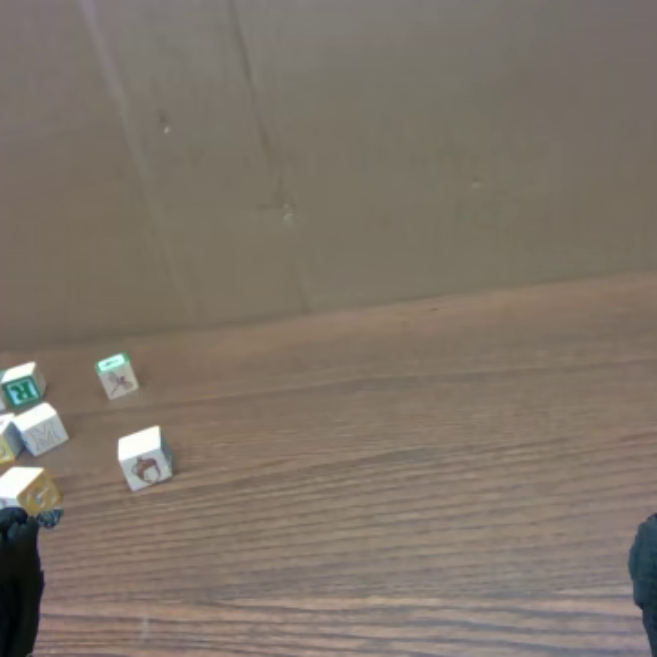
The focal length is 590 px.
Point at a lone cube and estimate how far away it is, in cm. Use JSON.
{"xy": [139, 455], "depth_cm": 41.7}
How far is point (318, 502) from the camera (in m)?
0.375
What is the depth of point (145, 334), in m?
0.695
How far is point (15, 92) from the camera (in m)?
0.593
